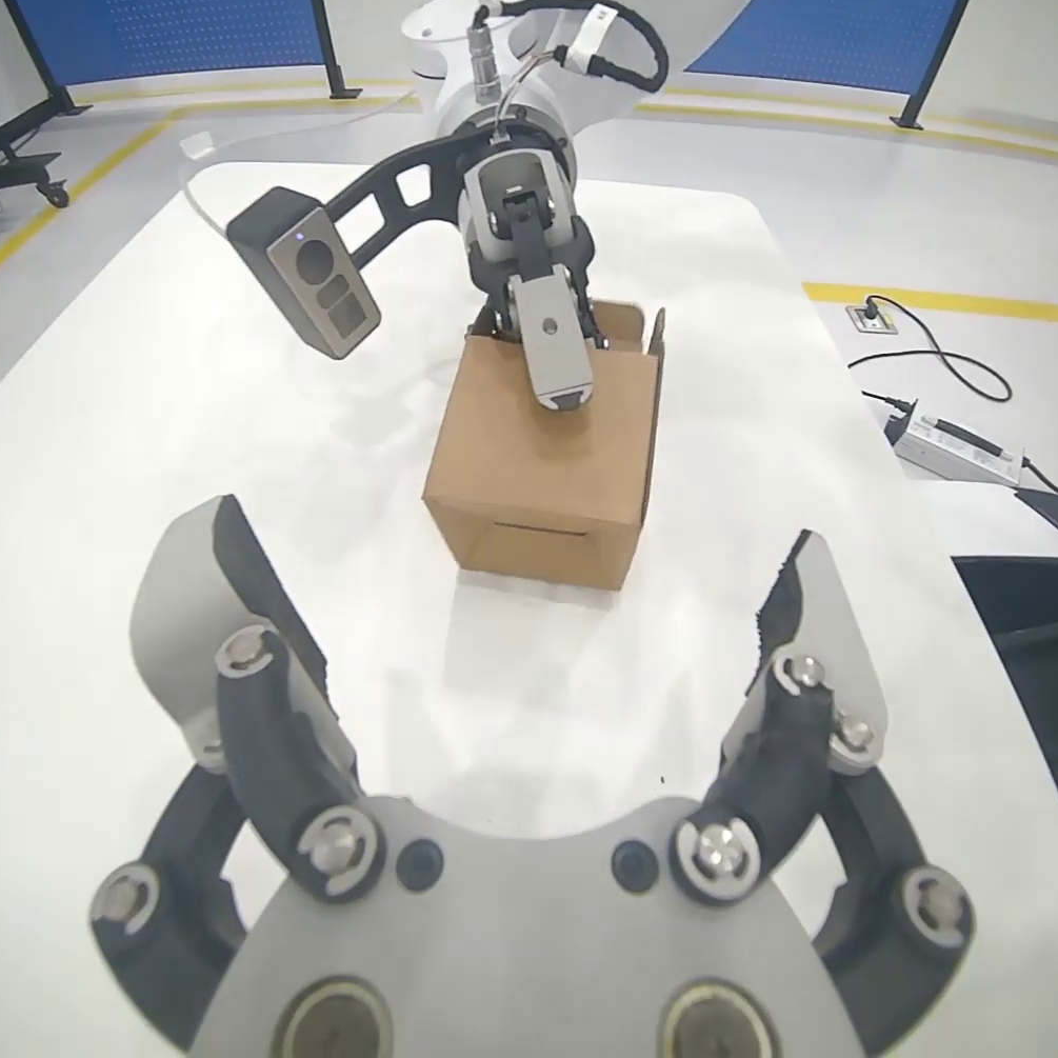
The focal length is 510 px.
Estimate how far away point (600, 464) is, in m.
0.19
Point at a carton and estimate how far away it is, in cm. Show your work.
Location: (545, 455)
Edges: (443, 421), (654, 453)
Apparent size = √((654 - 443)² + (453 - 421)²) = 213 px
True size ≈ 8.3 cm
Depth = focal length · true size / apparent size = 510 · 8.3 / 213 = 19.9 cm
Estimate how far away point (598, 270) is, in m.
0.43
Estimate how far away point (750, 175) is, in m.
2.00
